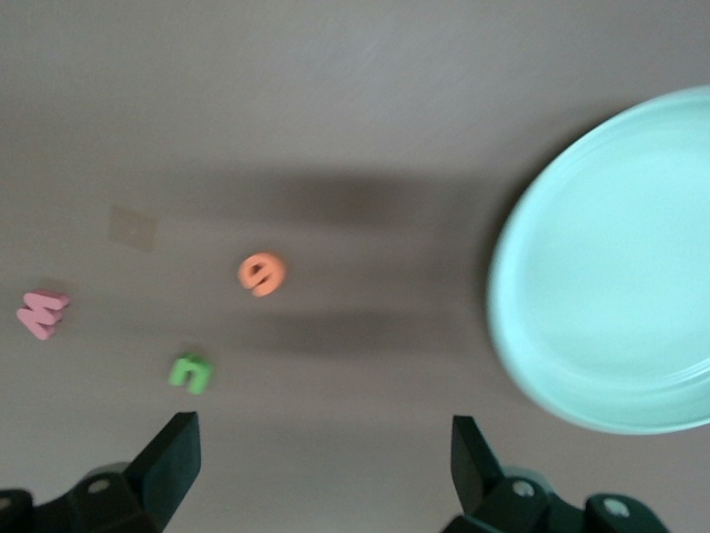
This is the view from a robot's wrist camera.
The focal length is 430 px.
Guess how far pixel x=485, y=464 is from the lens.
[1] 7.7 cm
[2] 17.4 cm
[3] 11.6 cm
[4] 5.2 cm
[3]
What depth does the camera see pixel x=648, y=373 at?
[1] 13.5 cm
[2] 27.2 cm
[2]
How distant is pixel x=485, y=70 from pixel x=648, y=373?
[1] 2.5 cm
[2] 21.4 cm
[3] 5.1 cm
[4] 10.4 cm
[2]
